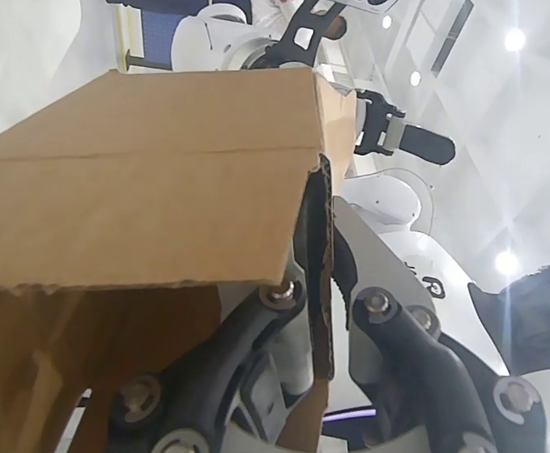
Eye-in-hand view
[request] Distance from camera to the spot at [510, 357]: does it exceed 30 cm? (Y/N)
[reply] Y
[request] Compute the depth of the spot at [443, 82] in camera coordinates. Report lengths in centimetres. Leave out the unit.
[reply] 488.2
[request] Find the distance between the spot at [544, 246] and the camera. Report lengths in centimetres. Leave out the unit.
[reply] 397.2
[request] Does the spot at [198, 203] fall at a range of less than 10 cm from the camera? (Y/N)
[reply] Y
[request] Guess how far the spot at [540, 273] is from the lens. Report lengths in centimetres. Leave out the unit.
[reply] 54.6
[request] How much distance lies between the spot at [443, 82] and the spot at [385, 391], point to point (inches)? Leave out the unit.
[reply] 222.8
